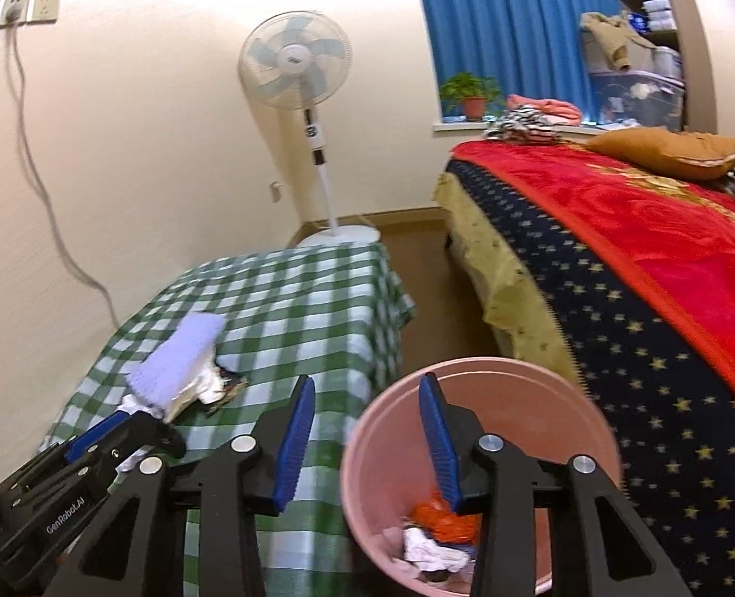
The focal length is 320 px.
Compare the spot at (367,162) with the spot at (271,506): which one is closer to the camera? Answer in JSON. -> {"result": "spot at (271,506)"}
Estimate the distance that separates the spot at (581,137) and the spot at (482,251). Use millimeters. Answer in JSON. -> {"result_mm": 1318}
What's the 3D distance the spot at (271,506) to the spot at (367,162) in millimeters? Answer in JSON. -> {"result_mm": 1608}
